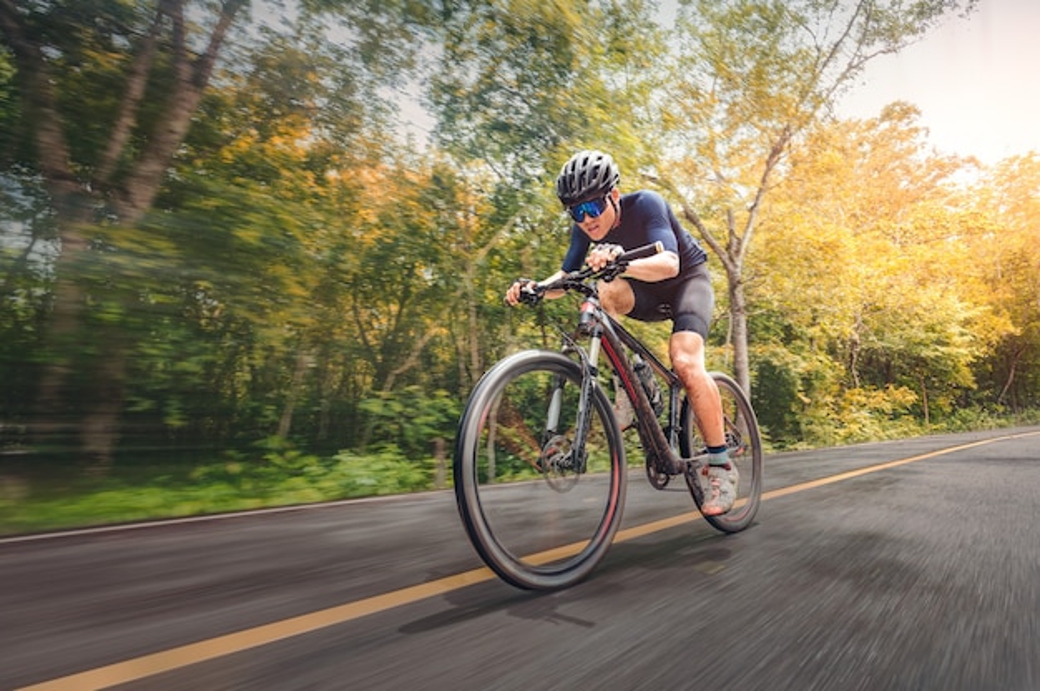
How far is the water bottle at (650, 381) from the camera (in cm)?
318.2
